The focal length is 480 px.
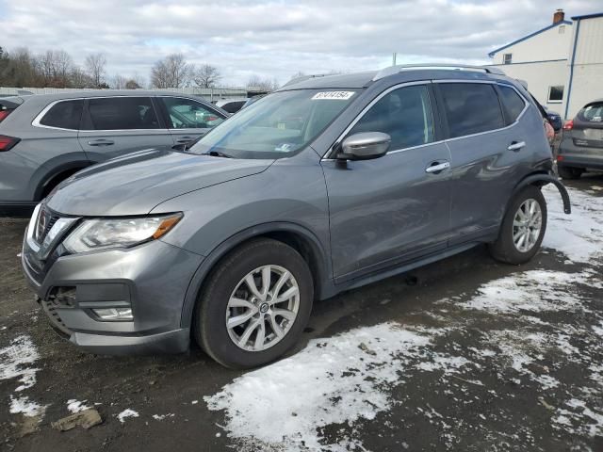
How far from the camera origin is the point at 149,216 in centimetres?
249

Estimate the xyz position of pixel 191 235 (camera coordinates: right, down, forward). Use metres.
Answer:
(-0.58, 0.05, 2.51)

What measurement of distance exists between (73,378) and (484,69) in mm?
4310

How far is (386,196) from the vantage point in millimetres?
3318

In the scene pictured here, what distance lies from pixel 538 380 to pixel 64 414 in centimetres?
267

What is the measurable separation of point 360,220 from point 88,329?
1770mm

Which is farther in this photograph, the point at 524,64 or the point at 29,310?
the point at 524,64

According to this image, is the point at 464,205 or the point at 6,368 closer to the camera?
the point at 6,368

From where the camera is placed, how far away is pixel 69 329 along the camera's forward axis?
8.61 ft

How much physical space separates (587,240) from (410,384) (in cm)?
392

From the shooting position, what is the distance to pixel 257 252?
9.02ft

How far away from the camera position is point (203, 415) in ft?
8.30

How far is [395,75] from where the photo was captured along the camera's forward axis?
11.8 ft

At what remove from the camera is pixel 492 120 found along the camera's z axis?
4293mm

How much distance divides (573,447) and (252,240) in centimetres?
193

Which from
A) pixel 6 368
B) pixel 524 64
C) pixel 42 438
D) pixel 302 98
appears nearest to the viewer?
pixel 42 438

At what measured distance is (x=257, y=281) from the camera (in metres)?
2.84

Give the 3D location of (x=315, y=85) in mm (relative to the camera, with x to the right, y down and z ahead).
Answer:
(110, -1131, 3832)

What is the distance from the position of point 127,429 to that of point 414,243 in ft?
7.54

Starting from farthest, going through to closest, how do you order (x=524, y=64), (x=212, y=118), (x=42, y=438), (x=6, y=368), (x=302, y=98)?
(x=524, y=64) > (x=212, y=118) > (x=302, y=98) > (x=6, y=368) > (x=42, y=438)

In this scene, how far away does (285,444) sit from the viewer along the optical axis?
231 cm

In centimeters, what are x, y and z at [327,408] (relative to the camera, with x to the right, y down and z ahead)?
(14, 98, 256)

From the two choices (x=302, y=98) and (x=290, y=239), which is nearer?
(x=290, y=239)
